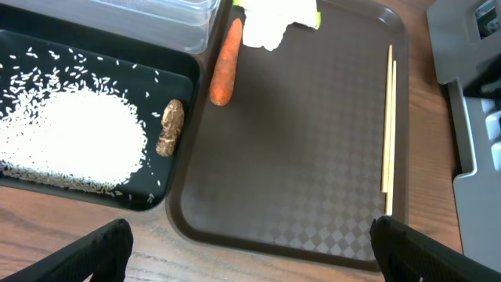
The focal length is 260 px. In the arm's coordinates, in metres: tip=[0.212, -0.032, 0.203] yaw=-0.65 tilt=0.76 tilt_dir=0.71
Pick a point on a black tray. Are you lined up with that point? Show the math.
Black tray: pixel (275, 194)
Going straight down, the gripper lands at: (214, 220)
Offset right in the picture ≈ 0.074 m
Offset up in the picture ≈ 0.031 m
Picture right, in the arm's axes = (cos(yaw), sin(yaw)) = (cos(-0.65), sin(-0.65)) = (0.796, -0.605)
Picture up, in the arm's axes = (-sin(yaw), cos(yaw)) = (0.605, 0.796)
Move = offset right × picture right + offset up × picture up = 0.074 × (0.796, -0.605) + 0.031 × (0.605, 0.796) = (0.078, -0.020) m
Goal = tip + move = (0.212, -0.032) + (0.078, -0.020) = (0.290, -0.052) m
Length of the move = √(0.078² + (-0.020)²) = 0.081 m
Lined up (within 0.02 m)? 0.081 ≥ 0.02, so no
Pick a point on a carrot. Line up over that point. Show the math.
Carrot: pixel (223, 78)
Going straight down, the gripper lands at: (214, 220)
Offset right in the picture ≈ 0.003 m
Offset up in the picture ≈ 0.178 m
Picture right, in the arm's axes = (cos(yaw), sin(yaw)) = (cos(-0.65), sin(-0.65)) = (0.796, -0.605)
Picture up, in the arm's axes = (-sin(yaw), cos(yaw)) = (0.605, 0.796)
Move = offset right × picture right + offset up × picture up = 0.003 × (0.796, -0.605) + 0.178 × (0.605, 0.796) = (0.110, 0.140) m
Goal = tip + move = (0.212, -0.032) + (0.110, 0.140) = (0.322, 0.108) m
Length of the move = √(0.110² + 0.140²) = 0.178 m
Lined up already (within 0.02 m)? 0.178 ≥ 0.02, so no
